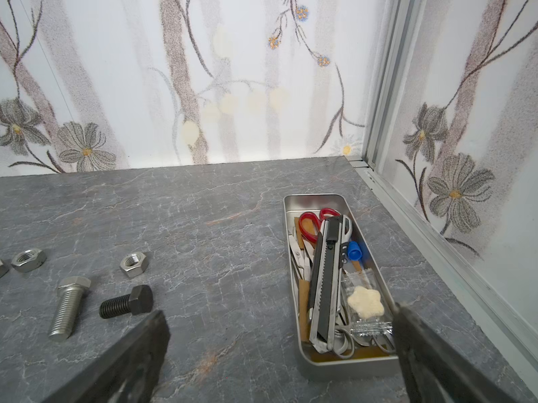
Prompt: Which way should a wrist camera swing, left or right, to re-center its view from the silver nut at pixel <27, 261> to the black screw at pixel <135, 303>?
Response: right

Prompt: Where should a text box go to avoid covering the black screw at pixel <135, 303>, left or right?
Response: right

